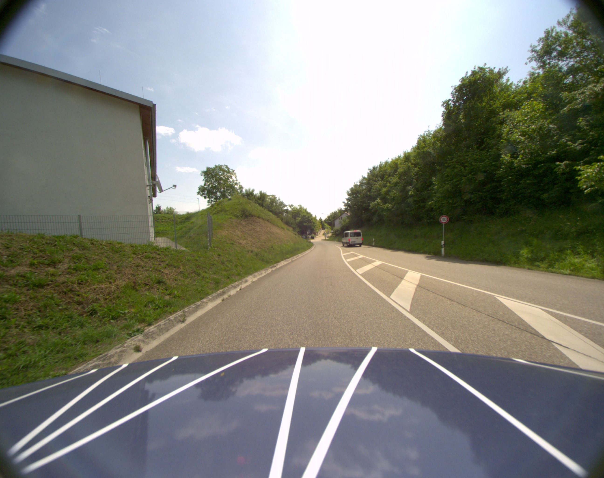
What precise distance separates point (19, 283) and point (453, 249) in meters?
19.0

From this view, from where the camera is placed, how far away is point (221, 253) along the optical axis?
10.0 m

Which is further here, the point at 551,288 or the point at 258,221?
the point at 258,221

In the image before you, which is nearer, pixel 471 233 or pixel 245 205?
pixel 471 233

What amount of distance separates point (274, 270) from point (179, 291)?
612 cm

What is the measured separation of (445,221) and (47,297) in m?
19.2

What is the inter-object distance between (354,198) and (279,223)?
2054 cm

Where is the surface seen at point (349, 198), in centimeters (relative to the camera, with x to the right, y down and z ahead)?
(1157, -1050, 5247)

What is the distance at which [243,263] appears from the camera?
1048cm

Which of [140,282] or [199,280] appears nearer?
[140,282]

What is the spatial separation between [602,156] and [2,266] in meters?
18.8

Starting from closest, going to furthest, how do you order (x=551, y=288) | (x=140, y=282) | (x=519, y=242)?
(x=140, y=282), (x=551, y=288), (x=519, y=242)

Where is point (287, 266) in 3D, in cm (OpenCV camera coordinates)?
(-96, 156, 1304)

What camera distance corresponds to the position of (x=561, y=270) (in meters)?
8.19

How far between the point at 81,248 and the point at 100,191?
162 inches

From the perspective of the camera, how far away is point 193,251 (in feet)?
29.7

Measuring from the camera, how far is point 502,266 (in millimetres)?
10581

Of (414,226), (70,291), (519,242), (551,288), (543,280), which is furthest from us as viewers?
(414,226)

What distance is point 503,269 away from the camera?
32.1ft

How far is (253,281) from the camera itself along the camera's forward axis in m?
8.34

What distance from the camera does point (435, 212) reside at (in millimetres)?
19883

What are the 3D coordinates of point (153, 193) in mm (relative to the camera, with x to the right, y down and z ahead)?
(-6626, -2118, 9416)

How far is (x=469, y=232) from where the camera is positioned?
15.3 metres
